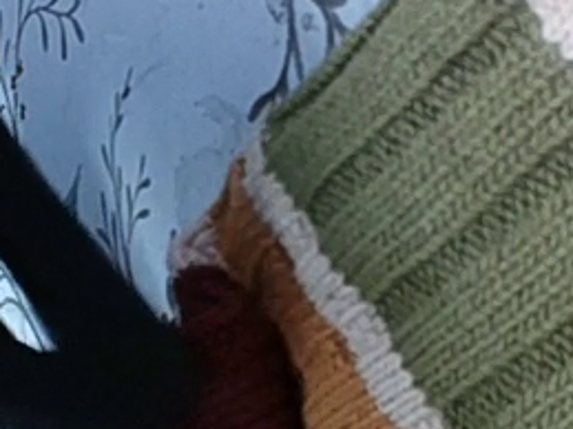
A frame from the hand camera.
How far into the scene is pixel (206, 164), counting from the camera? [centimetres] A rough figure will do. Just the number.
12
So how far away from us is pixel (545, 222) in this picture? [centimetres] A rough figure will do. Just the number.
6
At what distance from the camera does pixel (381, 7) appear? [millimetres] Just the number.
73
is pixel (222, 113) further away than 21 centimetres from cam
no
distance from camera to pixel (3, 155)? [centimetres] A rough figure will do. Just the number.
9
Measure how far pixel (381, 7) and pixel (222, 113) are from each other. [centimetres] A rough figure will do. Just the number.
4
